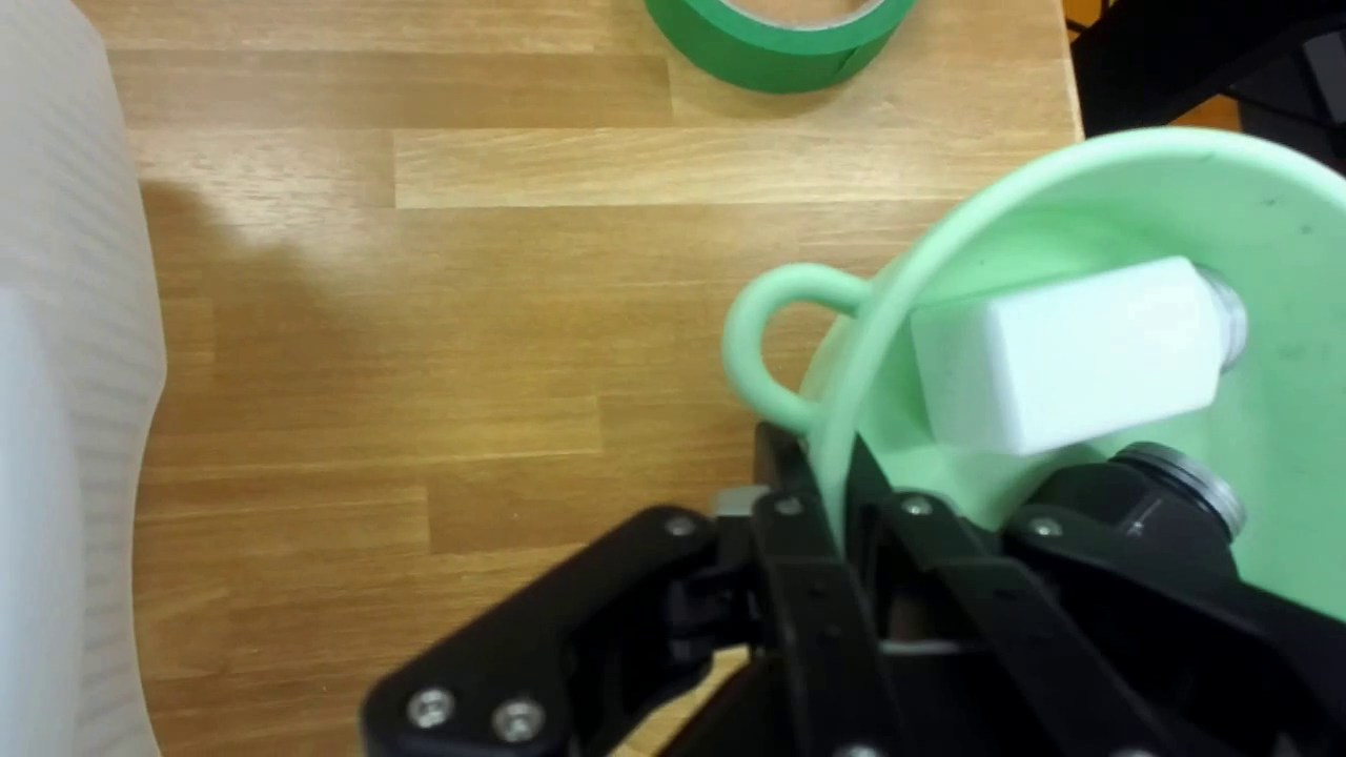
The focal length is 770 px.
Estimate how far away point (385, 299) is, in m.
0.238
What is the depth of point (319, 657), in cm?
22.0
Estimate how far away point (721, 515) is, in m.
0.135
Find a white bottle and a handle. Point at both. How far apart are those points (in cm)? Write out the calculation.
White bottle: pixel (1067, 361), depth ≈ 16.3 cm
Handle: pixel (801, 282), depth ≈ 15.8 cm
Gap across the image ≈ 5.9 cm
Depth gap = 16.3 - 15.8 = 0.5 cm
Straight-line distance = √(gap across the image² + depth gap²) = √(5.9² + 0.5²) = 5.9 cm
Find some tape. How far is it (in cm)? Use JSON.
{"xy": [769, 56], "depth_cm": 24.8}
